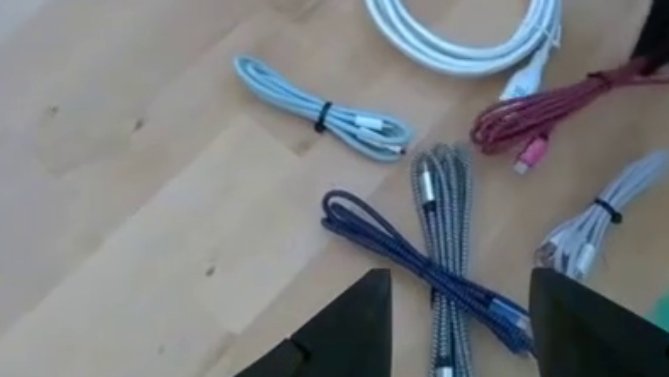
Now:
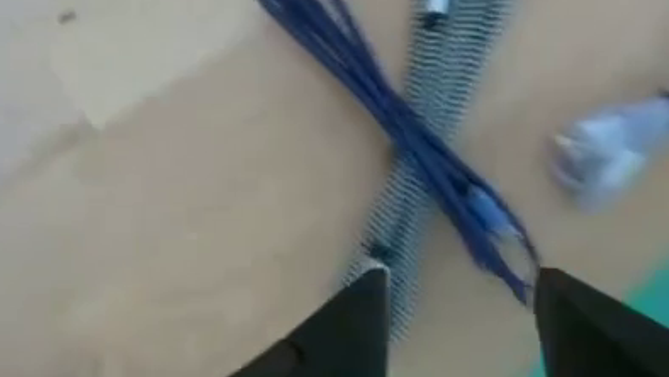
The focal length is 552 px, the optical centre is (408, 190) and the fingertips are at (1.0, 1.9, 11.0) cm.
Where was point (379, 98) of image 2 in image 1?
[415, 261]
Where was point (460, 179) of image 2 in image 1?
[481, 296]
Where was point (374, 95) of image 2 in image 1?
[411, 261]
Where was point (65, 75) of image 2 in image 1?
[213, 307]
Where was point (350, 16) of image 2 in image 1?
[382, 218]
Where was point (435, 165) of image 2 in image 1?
[462, 292]
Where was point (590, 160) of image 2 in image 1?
[562, 259]
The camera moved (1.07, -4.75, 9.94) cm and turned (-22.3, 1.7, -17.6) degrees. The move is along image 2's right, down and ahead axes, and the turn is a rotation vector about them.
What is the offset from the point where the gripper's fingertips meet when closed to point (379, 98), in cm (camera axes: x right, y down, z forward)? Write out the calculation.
In image 1: (415, 261)
Lens distortion: small
With the camera's turn undone = (415, 261) rotated by (22.3, -1.7, 17.6) degrees = (410, 42)
Disparity in y = 42 - 98 = -56 px
Pixels from centre = 42 - 190 = -148 px
Depth = (focal length * move down - pixels from centre * move ahead) / disparity = (552 * (-4.75) - (-148) * 9.94) / (-56) = (-2622 - (-1471.12)) / (-56) = -1150.88 / (-56) = 20.6 cm
Right of the camera = (x - centre x) * depth / focal length = (379 - 408) * 20.6 / 552 = -1.1 cm
Down from the camera = (y - centre y) * depth / focal length = (98 - 190) * 20.6 / 552 = -3.4 cm
From the fingertips = (right, down, depth) - fingertips = (-1.1, -3.4, 20.6) - (1.0, 1.9, 11.0) = (-2.1, -5.3, 9.6) cm
Between the fingers? no
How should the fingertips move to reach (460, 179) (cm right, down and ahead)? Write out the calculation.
In image 1: (481, 296)
Lens distortion: small
With the camera's turn undone = (481, 296) rotated by (22.3, -1.7, 17.6) degrees = (462, 96)
Disparity in y = 96 - 179 = -83 px
Pixels from centre = 96 - 190 = -94 px
Depth = (focal length * move down - pixels from centre * move ahead) / disparity = (552 * (-4.75) - (-94) * 9.94) / (-83) = (-2622 - (-934.36)) / (-83) = -1687.64 / (-83) = 20.3 cm
Right of the camera = (x - centre x) * depth / focal length = (460 - 408) * 20.3 / 552 = 1.9 cm
Down from the camera = (y - centre y) * depth / focal length = (179 - 190) * 20.3 / 552 = -0.4 cm
From the fingertips = (right, down, depth) - fingertips = (1.9, -0.4, 20.3) - (1.0, 1.9, 11.0) = (0.9, -2.3, 9.3) cm
Between the fingers? no
